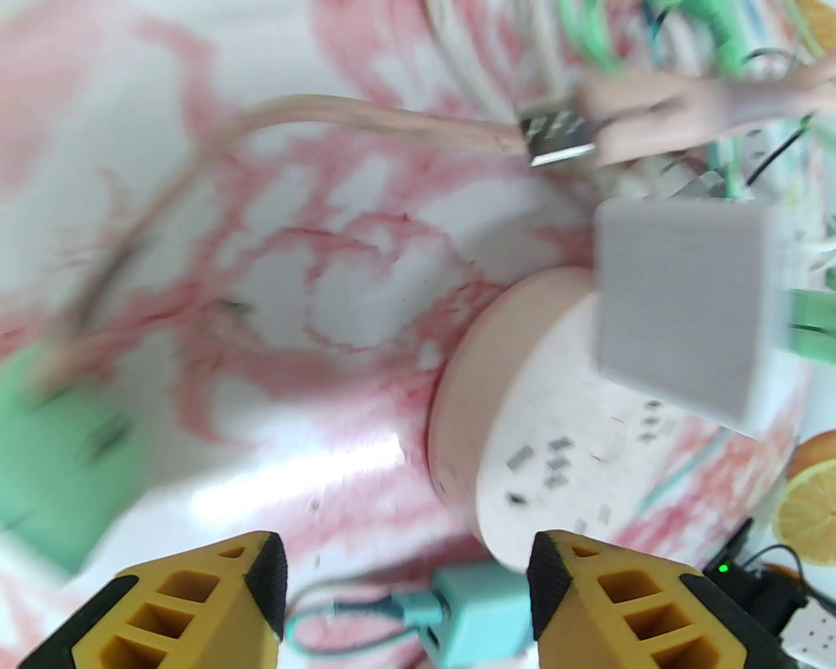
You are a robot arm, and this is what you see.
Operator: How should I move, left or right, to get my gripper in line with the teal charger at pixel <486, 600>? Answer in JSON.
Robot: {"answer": "right"}
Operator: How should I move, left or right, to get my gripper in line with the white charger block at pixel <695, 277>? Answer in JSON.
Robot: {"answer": "right"}
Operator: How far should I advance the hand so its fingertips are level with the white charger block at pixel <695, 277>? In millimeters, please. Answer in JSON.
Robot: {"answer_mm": 12}
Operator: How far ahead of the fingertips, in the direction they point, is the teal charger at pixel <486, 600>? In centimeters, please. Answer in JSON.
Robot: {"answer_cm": 1.0}
